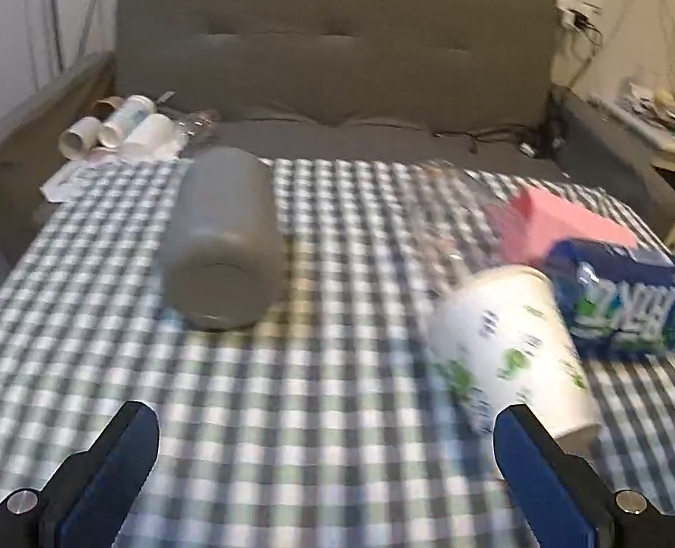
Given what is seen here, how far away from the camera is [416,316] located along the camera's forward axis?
0.903 feet

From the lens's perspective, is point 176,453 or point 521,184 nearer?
point 176,453

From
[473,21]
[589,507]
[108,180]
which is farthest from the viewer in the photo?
[473,21]

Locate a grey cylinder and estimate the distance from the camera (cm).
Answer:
[224, 244], 21.8 cm

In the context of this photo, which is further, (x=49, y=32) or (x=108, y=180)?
(x=49, y=32)

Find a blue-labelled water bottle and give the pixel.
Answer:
[631,307]

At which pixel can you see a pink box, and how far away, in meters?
(557,218), 0.277 meters

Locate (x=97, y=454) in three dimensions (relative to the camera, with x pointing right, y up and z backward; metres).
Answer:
(-0.048, -0.036, -0.077)

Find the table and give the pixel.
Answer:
(269, 480)

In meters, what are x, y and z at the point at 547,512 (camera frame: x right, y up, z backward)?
(0.042, -0.047, -0.075)

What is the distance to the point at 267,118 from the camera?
42.99 inches

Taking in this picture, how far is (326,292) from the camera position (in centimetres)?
28.5

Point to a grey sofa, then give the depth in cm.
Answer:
(328,60), 102.9 cm

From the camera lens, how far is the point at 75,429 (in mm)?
186

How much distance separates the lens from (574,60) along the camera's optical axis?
3.671 feet

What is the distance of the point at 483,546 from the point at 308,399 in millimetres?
110

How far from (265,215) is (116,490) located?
184mm

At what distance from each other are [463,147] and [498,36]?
0.332 m

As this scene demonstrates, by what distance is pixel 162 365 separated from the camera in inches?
8.87

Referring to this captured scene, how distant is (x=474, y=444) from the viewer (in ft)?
0.672

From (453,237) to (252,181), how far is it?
166 millimetres

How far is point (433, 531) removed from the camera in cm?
16.8
